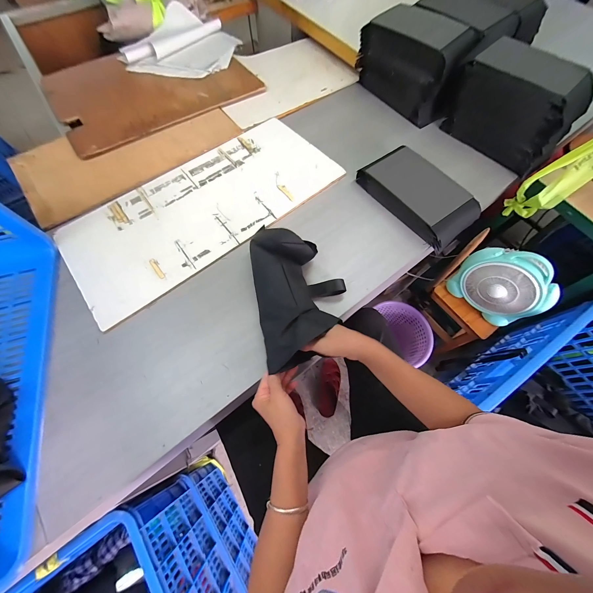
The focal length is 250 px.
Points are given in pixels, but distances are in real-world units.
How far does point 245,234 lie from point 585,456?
1.974ft

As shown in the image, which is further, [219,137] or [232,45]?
[232,45]

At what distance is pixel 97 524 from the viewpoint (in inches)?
19.76

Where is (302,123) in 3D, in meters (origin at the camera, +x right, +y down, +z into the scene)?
(0.020, -0.541, 0.785)

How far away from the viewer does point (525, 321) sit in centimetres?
96.2

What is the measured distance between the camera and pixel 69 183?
0.643 m

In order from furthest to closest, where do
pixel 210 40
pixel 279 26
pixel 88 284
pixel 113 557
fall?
pixel 279 26
pixel 210 40
pixel 113 557
pixel 88 284

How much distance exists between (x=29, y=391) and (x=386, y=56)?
1147mm

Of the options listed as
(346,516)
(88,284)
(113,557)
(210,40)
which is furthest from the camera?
(210,40)

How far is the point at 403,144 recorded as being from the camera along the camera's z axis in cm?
67.9

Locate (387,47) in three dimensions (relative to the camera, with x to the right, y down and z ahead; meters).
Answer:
(0.251, -0.684, 0.687)

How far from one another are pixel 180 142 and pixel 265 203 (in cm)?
33.2

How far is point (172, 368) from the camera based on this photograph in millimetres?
479

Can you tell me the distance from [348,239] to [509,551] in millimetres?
542

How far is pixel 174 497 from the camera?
0.679 meters

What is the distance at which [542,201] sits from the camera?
67.1 cm

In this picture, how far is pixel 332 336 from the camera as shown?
1.383 feet

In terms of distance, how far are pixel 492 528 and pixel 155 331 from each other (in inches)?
21.30

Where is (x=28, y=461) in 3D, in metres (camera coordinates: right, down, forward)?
(-0.436, 0.269, 0.407)

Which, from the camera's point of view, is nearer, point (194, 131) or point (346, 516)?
point (346, 516)

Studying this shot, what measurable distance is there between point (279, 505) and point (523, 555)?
30.1 centimetres

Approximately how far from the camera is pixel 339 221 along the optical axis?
62.2cm

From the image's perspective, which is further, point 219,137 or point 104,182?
point 219,137
